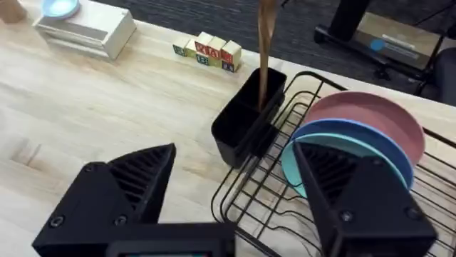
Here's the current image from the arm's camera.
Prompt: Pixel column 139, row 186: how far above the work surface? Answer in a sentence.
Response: It's 35.1 cm up.

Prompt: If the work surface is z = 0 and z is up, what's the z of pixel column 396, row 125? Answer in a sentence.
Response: It's 12.2 cm up.

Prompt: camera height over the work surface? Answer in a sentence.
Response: It's 46.8 cm up.

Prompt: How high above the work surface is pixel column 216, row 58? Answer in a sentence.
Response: It's 3.2 cm up.

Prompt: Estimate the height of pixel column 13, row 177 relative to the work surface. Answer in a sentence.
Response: Its height is 0.0 cm.

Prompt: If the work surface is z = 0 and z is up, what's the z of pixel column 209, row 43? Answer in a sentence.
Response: It's 6.0 cm up.

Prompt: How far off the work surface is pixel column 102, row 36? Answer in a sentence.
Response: Its height is 4.2 cm.

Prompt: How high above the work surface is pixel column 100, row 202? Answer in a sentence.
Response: Its height is 36.2 cm.

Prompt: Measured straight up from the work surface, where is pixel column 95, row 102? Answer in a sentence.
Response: It's 0.0 cm up.

